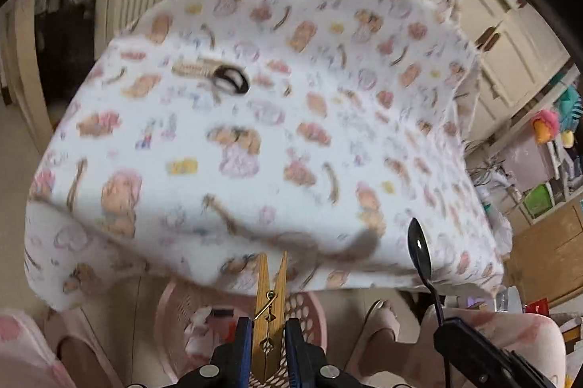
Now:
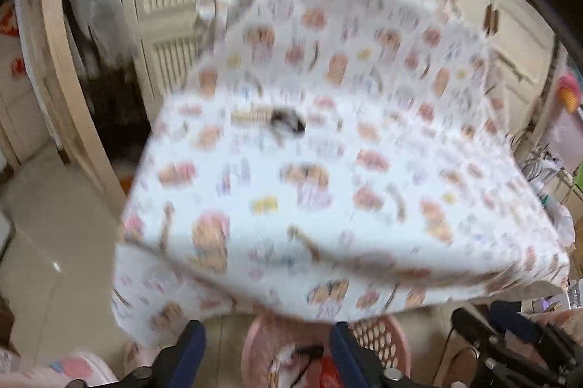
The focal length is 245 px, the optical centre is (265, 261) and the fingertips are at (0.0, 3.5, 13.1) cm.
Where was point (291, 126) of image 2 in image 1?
[234, 85]
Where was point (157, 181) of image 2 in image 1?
[76, 129]
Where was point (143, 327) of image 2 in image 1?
[55, 290]
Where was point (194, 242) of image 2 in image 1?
[102, 204]
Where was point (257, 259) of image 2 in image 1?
[167, 227]
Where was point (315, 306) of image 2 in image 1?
[229, 278]
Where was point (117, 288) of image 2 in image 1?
[27, 249]
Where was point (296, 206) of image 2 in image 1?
[217, 171]
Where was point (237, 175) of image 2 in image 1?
[161, 131]
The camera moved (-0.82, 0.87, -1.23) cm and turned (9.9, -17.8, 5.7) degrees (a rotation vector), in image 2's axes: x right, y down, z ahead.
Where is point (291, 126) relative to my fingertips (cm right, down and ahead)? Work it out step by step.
In image 1: (234, 85)
Lens distortion: too large to triangulate
Estimated depth: about 21.1 cm
Right of the camera: about 2.5 cm
Down from the camera: about -13.1 cm
From the fingertips = (right, down, depth) - fingertips = (2.5, -13.1, 21.1) - (0.0, 3.5, 13.1) = (2.5, -16.6, 8.0) cm
Between the fingers? no
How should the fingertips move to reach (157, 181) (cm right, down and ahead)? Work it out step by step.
In image 1: (76, 129)
Lens distortion: too large to triangulate
Estimated depth: about 17.1 cm
Right of the camera: about -8.4 cm
Down from the camera: about -6.3 cm
From the fingertips = (right, down, depth) - fingertips = (-8.4, -6.3, 17.1) - (0.0, 3.5, 13.1) = (-8.4, -9.8, 4.0) cm
Between the fingers? no
